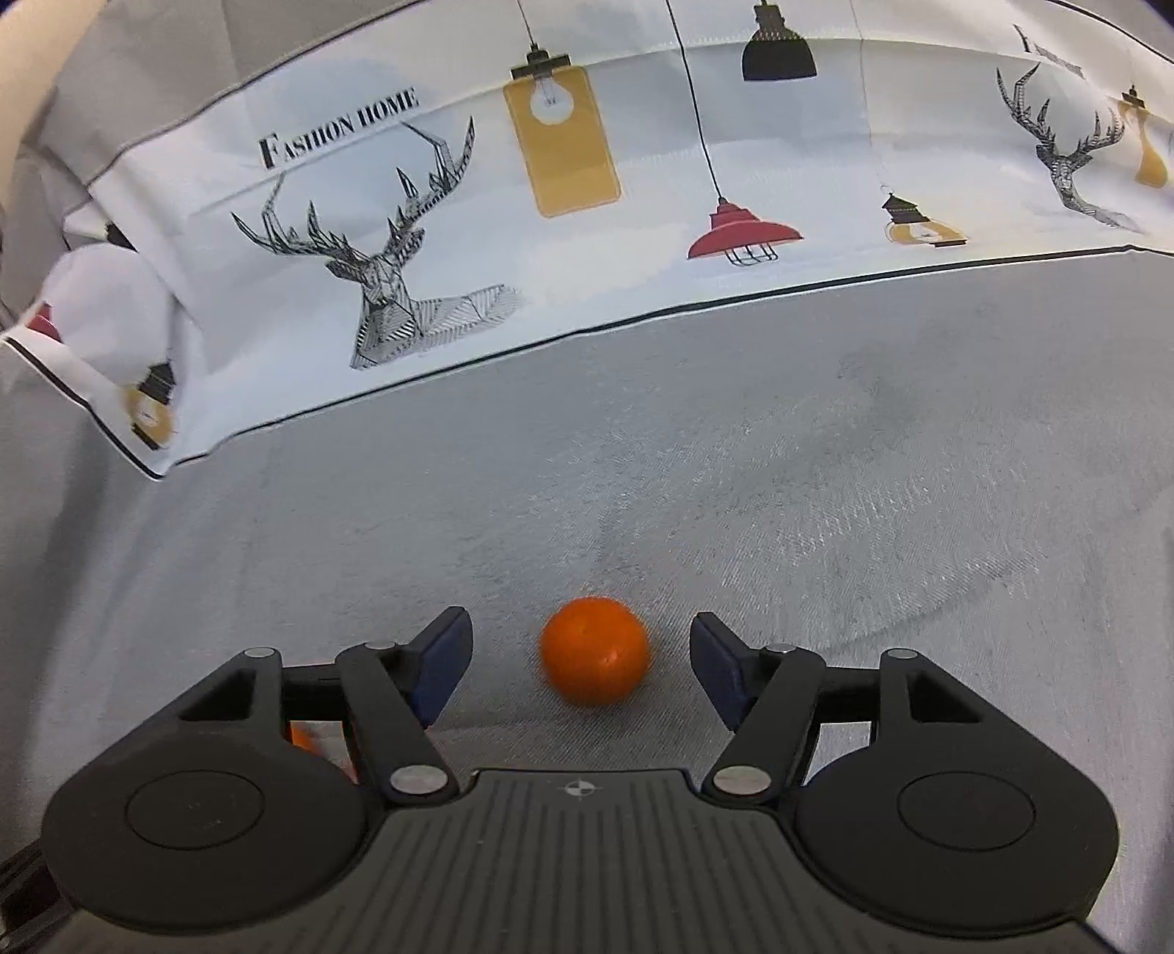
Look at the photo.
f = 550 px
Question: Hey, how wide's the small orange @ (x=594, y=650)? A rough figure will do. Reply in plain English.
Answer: About 4 centimeters, judging by the image.

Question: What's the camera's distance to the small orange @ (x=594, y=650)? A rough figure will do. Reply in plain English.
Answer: That's 17 centimeters.

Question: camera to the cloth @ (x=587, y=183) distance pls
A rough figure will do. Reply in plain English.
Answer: About 35 centimeters.

